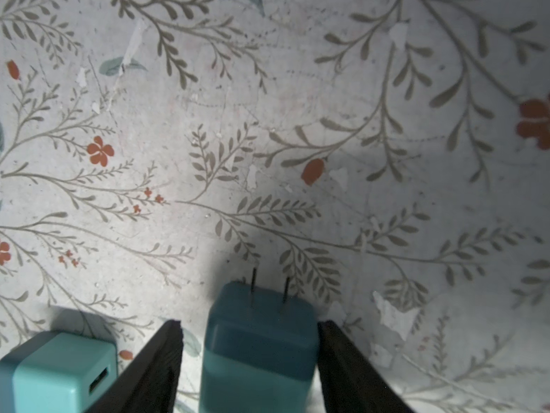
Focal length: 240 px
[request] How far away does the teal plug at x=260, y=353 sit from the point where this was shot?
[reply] Looks like 8.4 cm.
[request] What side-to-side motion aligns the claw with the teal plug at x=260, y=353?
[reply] 0.2 cm right.
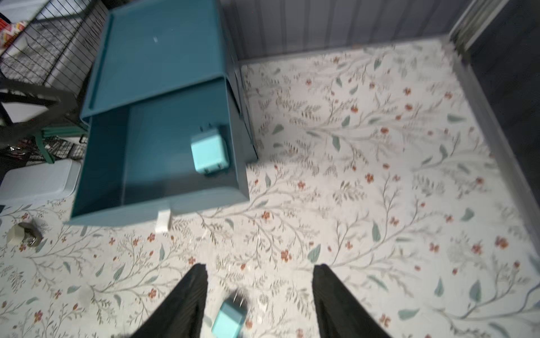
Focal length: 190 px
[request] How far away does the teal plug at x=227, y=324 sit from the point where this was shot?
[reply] Looks like 29.3 cm.
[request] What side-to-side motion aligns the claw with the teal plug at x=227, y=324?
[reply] 5.6 cm left.
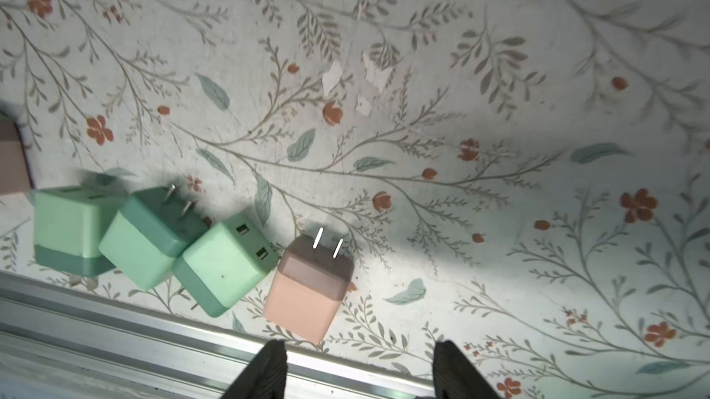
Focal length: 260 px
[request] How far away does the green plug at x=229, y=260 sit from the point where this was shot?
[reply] Looks like 14.9 cm.
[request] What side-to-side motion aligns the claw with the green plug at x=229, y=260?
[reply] 7.7 cm left.
